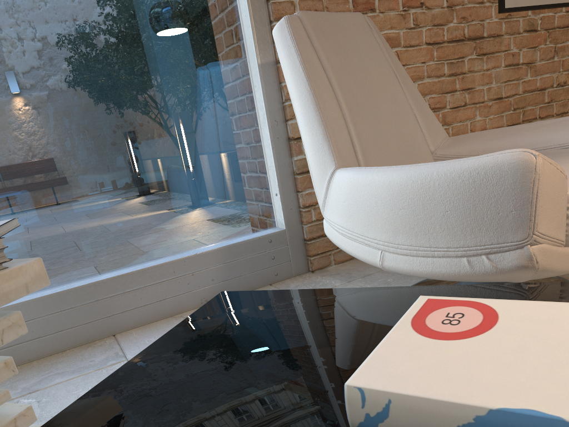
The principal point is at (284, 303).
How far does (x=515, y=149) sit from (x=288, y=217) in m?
1.28

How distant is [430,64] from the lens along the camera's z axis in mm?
2263

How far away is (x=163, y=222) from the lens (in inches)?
77.1

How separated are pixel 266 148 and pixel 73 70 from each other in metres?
0.78

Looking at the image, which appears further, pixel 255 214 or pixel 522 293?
pixel 255 214

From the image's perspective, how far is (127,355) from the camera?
1698mm

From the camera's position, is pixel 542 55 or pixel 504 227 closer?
pixel 504 227

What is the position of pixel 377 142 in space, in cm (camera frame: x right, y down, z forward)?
(31, -54, 164)

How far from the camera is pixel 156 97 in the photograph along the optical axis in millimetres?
1839

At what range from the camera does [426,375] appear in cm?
49

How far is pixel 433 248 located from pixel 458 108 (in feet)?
5.30

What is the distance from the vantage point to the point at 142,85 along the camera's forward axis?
1.81m

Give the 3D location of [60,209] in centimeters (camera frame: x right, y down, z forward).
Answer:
(-82, -34, 178)

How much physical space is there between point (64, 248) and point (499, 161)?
152 cm

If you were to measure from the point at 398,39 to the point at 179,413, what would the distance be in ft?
6.97

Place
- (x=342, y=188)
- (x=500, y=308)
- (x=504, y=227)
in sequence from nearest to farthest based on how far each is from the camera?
(x=500, y=308) → (x=504, y=227) → (x=342, y=188)

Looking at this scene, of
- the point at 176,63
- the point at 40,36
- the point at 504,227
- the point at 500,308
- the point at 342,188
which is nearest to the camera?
the point at 500,308

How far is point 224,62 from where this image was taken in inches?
75.8

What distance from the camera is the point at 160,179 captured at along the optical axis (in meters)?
1.92

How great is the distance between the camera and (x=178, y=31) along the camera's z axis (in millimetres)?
1820

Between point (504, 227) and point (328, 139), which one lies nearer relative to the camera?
point (504, 227)

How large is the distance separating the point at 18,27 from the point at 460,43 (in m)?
1.89

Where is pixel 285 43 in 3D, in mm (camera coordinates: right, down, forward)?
(4, -831, 1545)
